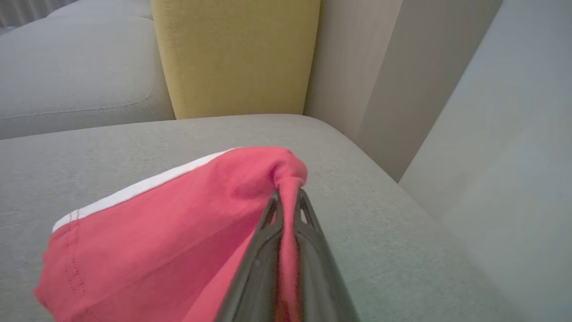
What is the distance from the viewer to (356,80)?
40.6cm

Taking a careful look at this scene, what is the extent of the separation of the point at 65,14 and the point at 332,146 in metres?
1.339

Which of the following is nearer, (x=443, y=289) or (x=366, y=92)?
(x=443, y=289)

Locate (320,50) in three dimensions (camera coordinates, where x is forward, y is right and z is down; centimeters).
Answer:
(47.6, 7.5, -28.0)

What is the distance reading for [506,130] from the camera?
1.247ft

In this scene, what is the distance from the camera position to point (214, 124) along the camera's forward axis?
0.350 m

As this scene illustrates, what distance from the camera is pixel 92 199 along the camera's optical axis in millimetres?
202

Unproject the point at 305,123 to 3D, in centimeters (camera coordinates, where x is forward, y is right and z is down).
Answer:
(41.1, 3.7, -10.4)

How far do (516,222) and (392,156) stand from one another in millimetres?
255

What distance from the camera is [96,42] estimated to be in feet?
2.025

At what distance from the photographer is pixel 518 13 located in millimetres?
340

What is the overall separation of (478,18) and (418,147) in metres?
0.275

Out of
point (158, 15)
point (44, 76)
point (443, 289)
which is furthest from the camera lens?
point (44, 76)

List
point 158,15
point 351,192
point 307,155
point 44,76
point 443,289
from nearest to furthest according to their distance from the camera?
point 443,289 → point 351,192 → point 307,155 → point 158,15 → point 44,76

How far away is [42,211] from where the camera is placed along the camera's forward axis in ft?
0.602

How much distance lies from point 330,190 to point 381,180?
82 millimetres

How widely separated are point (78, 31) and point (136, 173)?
84.3cm

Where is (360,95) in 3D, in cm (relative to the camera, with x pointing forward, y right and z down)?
(40.6, 13.8, -15.5)

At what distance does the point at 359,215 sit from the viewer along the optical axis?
23.2 cm

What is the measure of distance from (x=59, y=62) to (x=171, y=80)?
0.306 metres

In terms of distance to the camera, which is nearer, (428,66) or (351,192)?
(351,192)

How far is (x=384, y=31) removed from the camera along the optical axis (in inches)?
13.10

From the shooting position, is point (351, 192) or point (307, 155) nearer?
point (351, 192)
